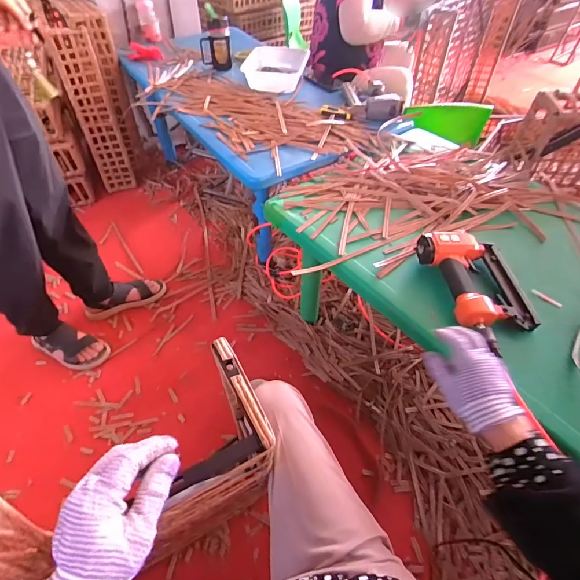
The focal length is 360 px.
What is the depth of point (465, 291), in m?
0.61
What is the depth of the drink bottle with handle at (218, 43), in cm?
134.9
